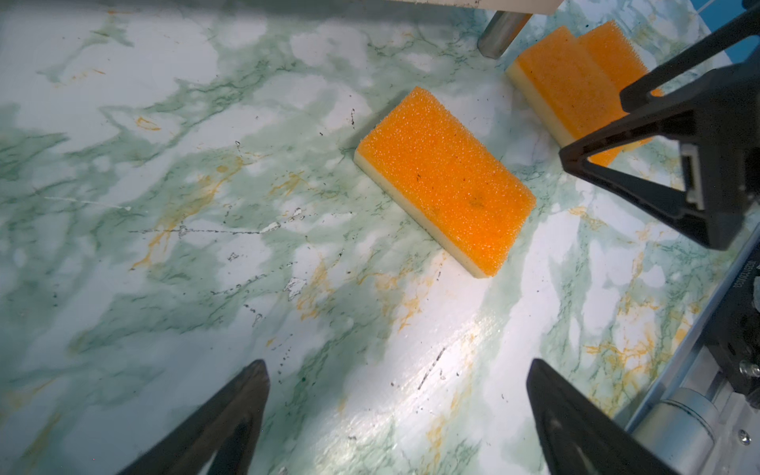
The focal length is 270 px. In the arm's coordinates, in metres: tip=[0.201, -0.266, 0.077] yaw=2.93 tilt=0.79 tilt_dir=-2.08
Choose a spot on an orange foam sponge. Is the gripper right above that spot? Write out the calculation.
Orange foam sponge: at (420, 155)
Going straight down, the gripper lands at: (361, 346)
Error right in the picture ≈ 0.032 m
Error up in the picture ≈ 0.109 m
Picture right, in the arm's axes = (cos(yaw), sin(yaw)) = (cos(2.93), sin(2.93)) = (-0.978, 0.210)
Picture up, in the arm's axes = (-sin(yaw), cos(yaw)) = (-0.210, -0.978)
Move = error right * picture right + error up * picture up = 0.032 * (-0.978, 0.210) + 0.109 * (-0.210, -0.978) = (-0.054, -0.100) m
Goal = tip + move = (0.201, -0.266) + (-0.054, -0.100) = (0.147, -0.366) m
Distance to move = sqrt((-0.054)^2 + (-0.100)^2) = 0.114 m
Lined up (within 0.02 m)? 0.114 >= 0.02, so no
